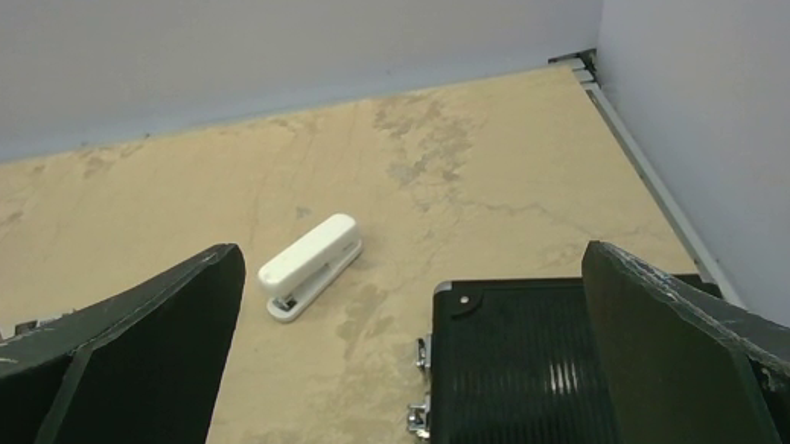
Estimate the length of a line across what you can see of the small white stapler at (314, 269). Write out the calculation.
Real size ≈ 4.9 cm
Endpoints: (291, 246), (329, 284)
Size in pixels = √((329 − 291)² + (284 − 246)²) = 54 px
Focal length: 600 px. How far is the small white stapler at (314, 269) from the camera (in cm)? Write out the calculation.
Depth = focal length × real size / size in pixels = 600 × 4.9 / 54 = 54.4 cm
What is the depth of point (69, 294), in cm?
55.9
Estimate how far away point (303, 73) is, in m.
0.743
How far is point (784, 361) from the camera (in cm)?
7.3
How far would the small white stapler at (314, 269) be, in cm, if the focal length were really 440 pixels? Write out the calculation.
Depth = focal length × real size / size in pixels = 440 × 4.9 / 54 = 39.9 cm
